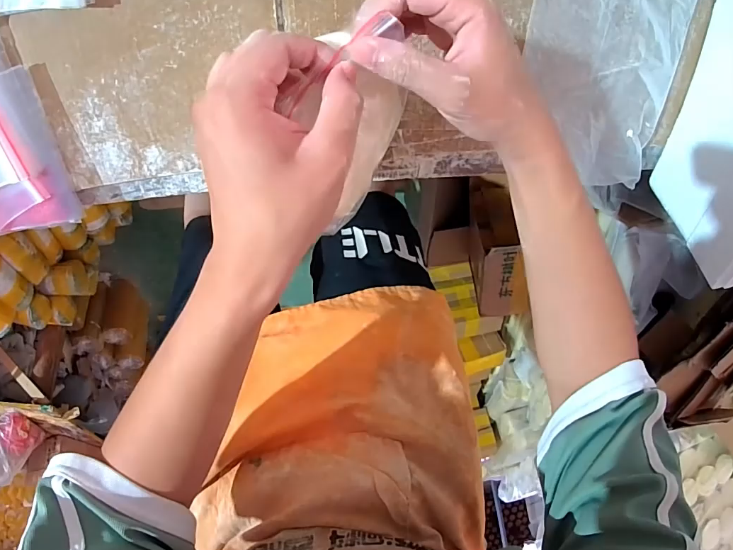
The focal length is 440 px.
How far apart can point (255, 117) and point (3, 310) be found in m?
1.037

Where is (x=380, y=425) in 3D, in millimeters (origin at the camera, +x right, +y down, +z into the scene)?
(18, 153, 427)

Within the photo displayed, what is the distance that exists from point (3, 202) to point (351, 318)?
40.3 centimetres

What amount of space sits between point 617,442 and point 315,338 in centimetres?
32.0

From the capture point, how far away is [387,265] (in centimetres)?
54.1

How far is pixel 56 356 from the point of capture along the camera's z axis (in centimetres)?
93.9

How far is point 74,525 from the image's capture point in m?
0.213

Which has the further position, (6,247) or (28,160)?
(6,247)

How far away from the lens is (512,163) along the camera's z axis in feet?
0.822

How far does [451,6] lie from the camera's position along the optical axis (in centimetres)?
18.9

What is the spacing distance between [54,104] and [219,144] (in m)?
0.257

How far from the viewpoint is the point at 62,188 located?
0.354 m

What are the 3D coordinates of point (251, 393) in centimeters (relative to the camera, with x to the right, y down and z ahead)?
(-11.8, 12.7, 44.0)

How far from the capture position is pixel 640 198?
2.057ft

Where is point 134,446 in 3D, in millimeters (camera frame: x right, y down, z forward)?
(-147, 117, 241)

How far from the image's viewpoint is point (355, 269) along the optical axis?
0.548 meters

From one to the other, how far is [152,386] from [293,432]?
0.690ft

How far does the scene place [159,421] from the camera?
9.23 inches

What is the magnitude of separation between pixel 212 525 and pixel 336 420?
0.602ft
